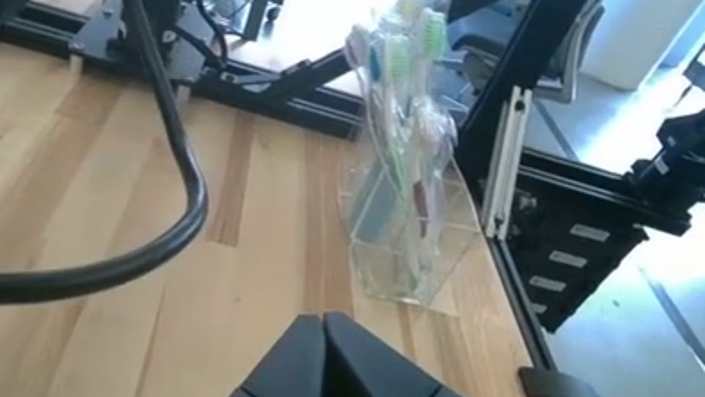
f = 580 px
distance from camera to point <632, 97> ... 4368 mm.
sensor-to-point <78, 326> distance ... 318 mm.
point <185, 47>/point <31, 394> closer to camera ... Point <31, 394>.
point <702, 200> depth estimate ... 706 mm.
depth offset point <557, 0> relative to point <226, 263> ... 146 mm.
